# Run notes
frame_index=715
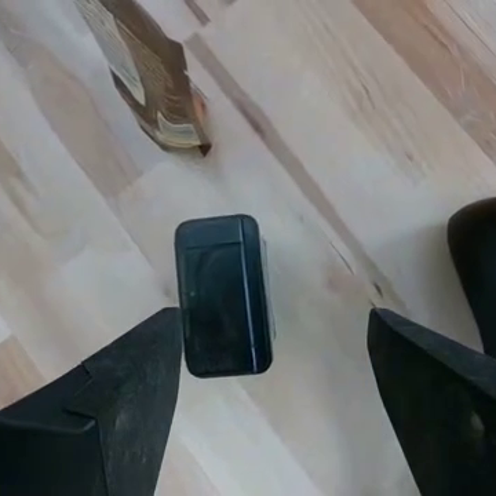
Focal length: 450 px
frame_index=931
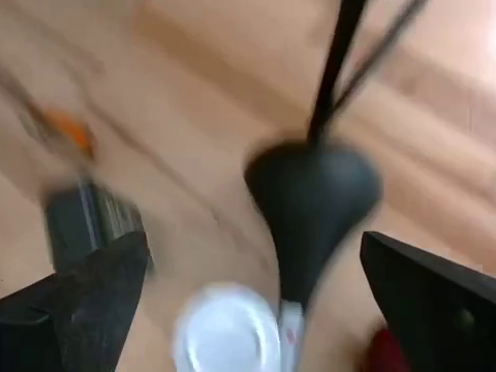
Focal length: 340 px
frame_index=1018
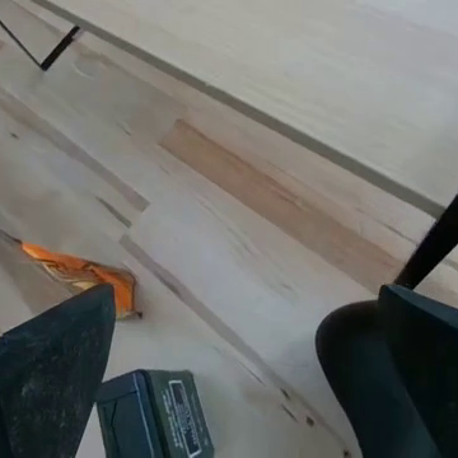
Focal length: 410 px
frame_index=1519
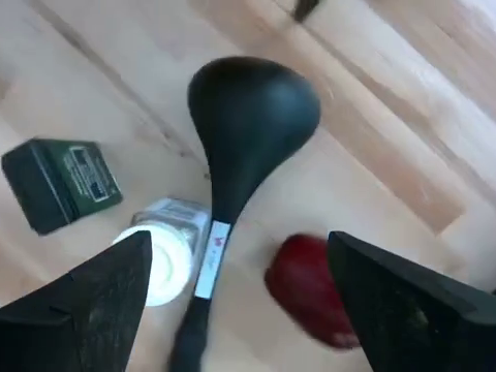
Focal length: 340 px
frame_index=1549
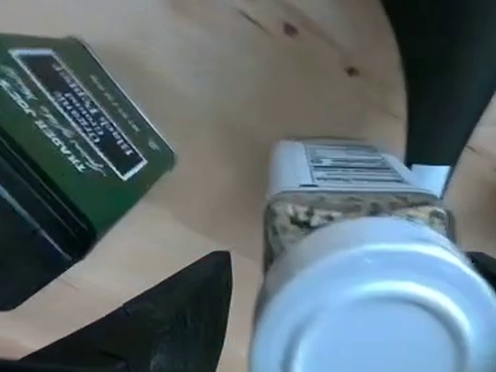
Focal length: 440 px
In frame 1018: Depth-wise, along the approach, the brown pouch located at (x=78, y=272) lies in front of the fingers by 0.148 m.
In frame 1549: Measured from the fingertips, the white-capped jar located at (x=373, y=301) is 0.043 m away.
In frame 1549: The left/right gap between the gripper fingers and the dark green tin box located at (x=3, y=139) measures 0.072 m to the left.
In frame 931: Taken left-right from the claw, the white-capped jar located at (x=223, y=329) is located 0.011 m to the left.
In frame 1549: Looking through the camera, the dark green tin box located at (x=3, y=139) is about 0.088 m away.
